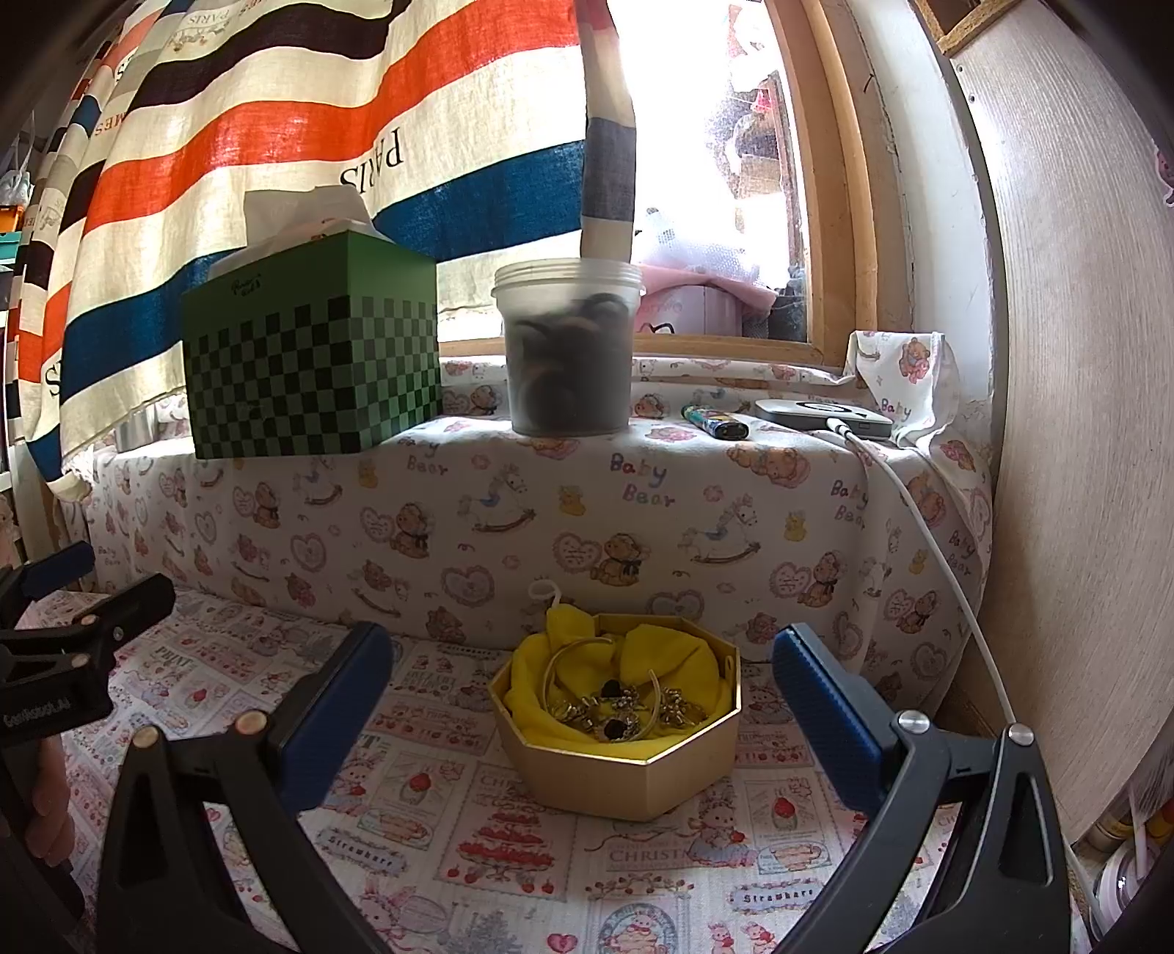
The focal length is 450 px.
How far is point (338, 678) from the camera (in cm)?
7.7
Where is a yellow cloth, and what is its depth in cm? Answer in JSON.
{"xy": [682, 660], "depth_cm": 22.4}
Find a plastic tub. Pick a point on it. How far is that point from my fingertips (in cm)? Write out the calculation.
Where the fingertips would meet: at (588, 619), depth ≈ 12.9 cm
Plastic tub: at (569, 312), depth ≈ 23.9 cm
Forward = object depth − fingertip depth = 23.9 − 12.9 = 11.0 cm
Right of the fingertips ≈ -1.0 cm
Down from the fingertips ≈ -13.9 cm
Distance = √(forward² + right² + down²) = √(11.0² + (-1.0)² + (-13.9)²) = 17.8 cm
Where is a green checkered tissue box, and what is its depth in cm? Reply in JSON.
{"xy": [312, 346], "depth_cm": 21.6}
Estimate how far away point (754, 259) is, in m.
0.387
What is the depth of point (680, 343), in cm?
37.2
